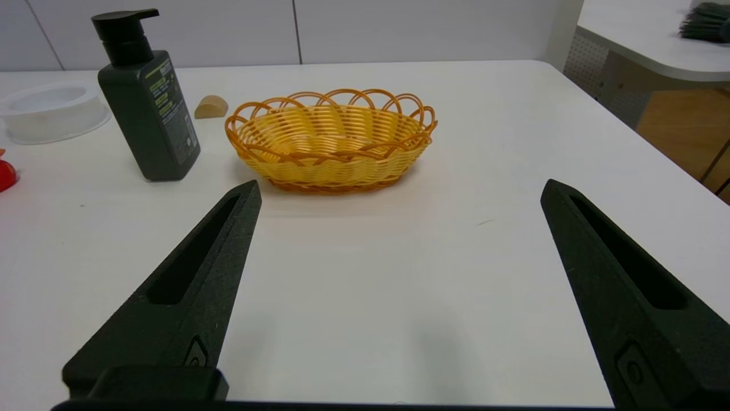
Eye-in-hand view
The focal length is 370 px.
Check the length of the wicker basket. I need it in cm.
Around 15.8 centimeters.

